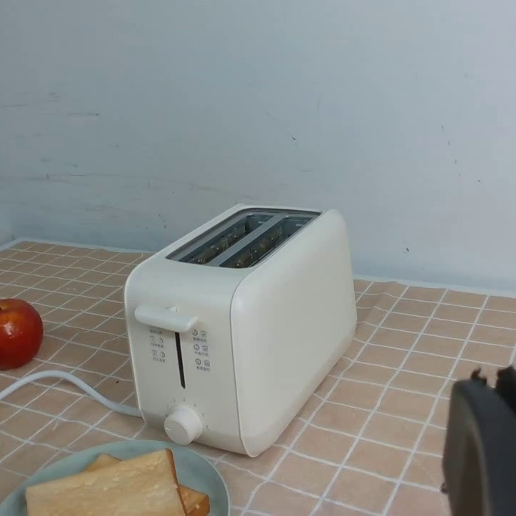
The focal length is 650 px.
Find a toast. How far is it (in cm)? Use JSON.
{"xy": [127, 488], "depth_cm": 48.1}
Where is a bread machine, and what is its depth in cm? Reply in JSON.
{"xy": [239, 296], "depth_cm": 48.7}
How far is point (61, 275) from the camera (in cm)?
105.3
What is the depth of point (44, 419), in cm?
66.7
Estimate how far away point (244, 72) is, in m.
0.86
